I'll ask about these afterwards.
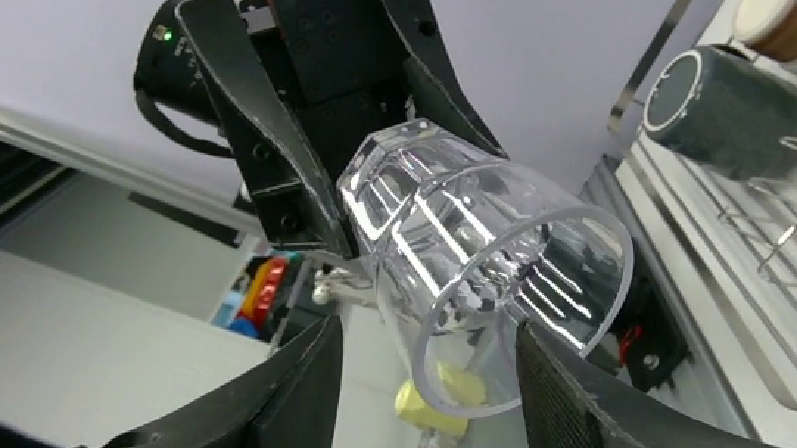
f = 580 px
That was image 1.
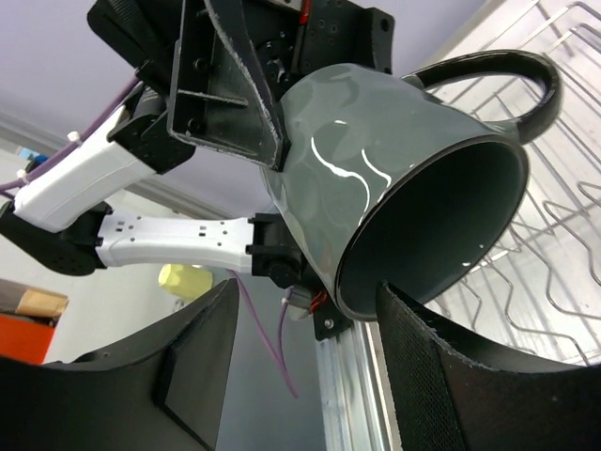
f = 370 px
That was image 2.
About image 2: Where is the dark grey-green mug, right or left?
Right
